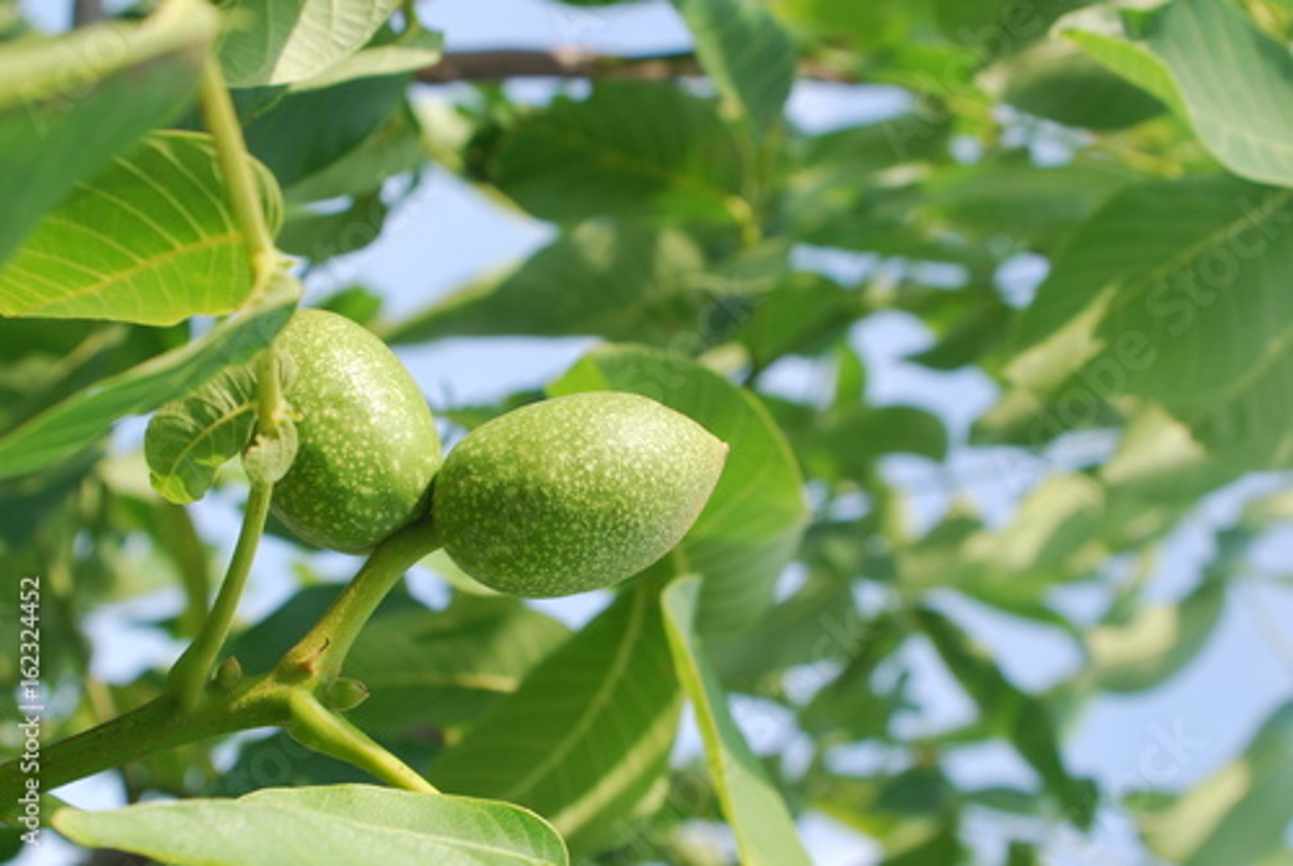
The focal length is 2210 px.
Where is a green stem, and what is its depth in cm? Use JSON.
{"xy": [236, 171], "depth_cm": 29.3}
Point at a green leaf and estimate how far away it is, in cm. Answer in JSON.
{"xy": [577, 290], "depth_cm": 52.0}
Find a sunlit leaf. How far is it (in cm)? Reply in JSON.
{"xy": [580, 727], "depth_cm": 41.6}
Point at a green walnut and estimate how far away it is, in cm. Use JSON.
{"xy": [572, 492], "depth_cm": 31.5}
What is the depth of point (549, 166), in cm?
53.1
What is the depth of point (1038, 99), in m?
0.49
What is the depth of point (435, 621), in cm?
44.8
